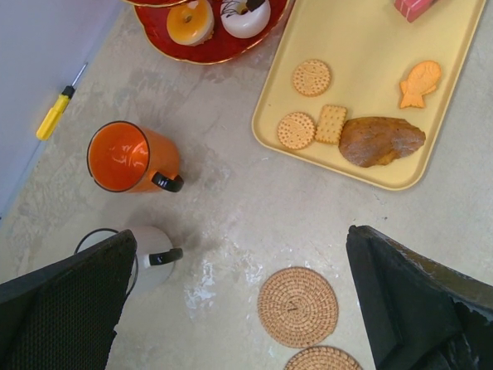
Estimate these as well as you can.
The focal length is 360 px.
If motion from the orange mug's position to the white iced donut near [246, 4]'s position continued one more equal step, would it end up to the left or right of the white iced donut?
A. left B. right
B.
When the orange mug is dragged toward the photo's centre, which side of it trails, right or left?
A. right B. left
B.
